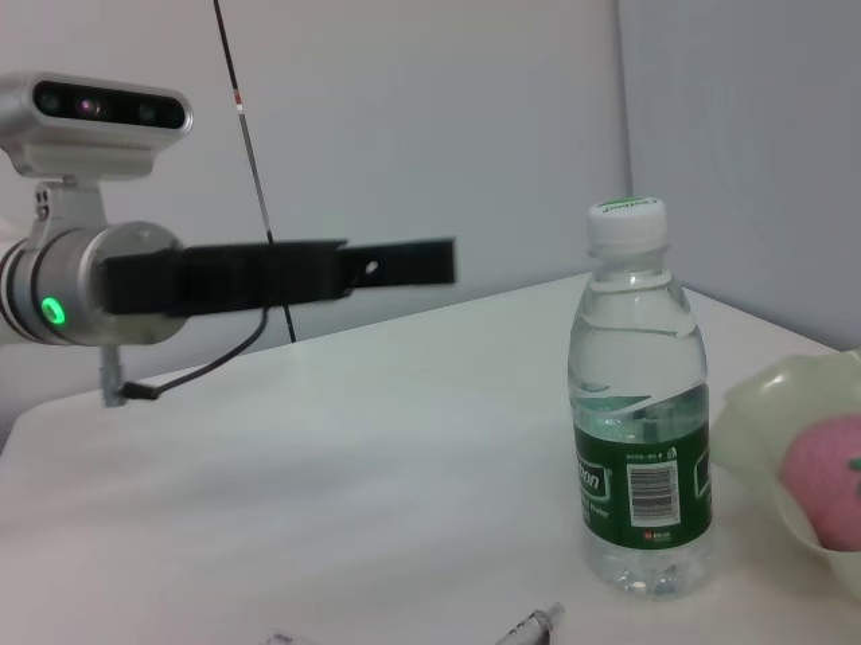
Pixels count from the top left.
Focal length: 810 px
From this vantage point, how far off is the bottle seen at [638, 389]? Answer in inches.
about 13 inches
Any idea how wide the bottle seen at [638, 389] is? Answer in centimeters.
about 6 centimeters
